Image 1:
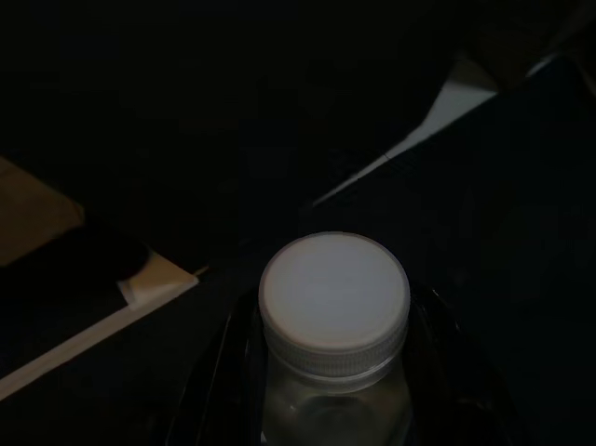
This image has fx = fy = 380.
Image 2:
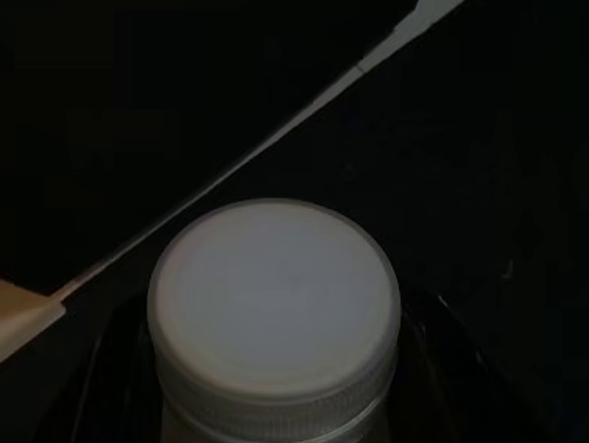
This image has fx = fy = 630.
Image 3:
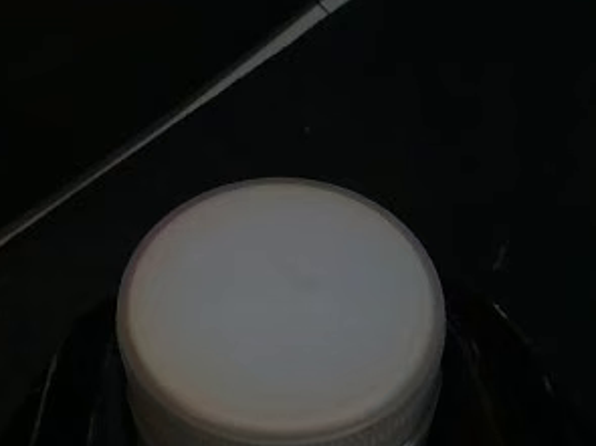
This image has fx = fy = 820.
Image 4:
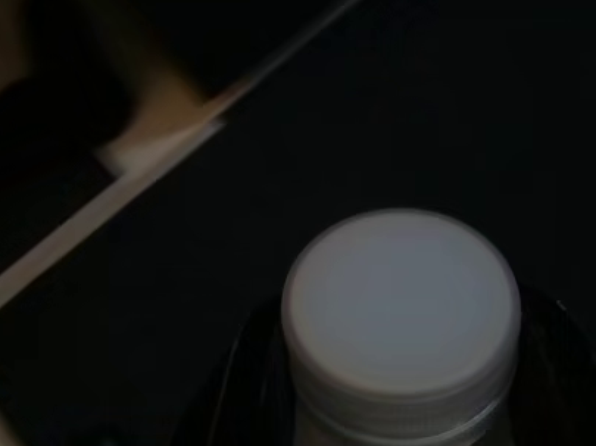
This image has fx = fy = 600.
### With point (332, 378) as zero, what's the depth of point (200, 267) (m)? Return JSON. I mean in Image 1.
{"value_m": 0.531}

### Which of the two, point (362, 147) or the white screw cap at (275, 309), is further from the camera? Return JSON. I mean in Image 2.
{"value": "point (362, 147)"}

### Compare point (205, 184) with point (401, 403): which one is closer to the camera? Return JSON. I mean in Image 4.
{"value": "point (401, 403)"}

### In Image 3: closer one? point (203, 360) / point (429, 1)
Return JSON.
{"value": "point (203, 360)"}

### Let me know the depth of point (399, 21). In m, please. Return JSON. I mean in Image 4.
{"value_m": 0.642}

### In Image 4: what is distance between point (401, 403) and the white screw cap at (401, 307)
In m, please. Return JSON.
{"value_m": 0.013}

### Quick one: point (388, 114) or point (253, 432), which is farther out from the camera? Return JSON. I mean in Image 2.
{"value": "point (388, 114)"}

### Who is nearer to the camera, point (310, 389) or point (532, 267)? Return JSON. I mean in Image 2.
{"value": "point (310, 389)"}

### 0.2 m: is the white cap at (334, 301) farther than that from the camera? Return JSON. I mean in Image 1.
{"value": false}

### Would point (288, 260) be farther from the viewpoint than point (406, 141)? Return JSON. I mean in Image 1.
{"value": false}

